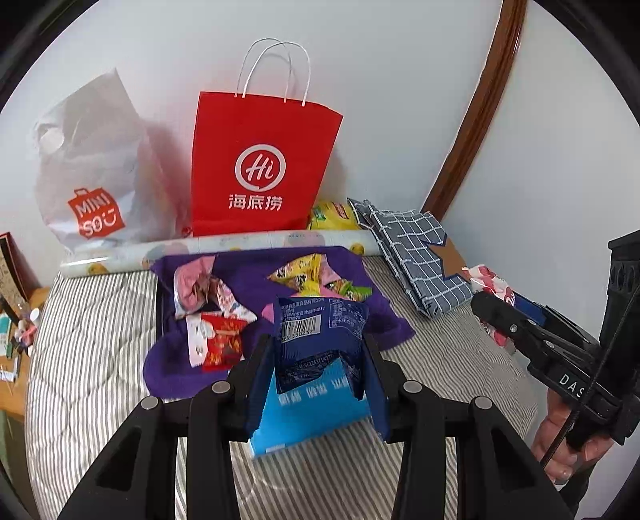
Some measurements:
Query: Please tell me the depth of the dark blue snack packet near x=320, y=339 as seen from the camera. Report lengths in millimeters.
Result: Maybe 108 millimeters.
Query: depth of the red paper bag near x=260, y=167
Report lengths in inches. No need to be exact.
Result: Estimated at 14 inches.
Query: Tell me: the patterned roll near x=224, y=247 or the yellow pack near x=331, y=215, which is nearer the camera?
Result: Going with the patterned roll.
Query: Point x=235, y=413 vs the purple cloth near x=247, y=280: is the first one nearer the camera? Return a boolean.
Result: true
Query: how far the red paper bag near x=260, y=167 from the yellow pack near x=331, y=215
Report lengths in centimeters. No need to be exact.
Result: I get 22 centimeters.
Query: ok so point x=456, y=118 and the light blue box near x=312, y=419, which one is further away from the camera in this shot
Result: That would be point x=456, y=118.
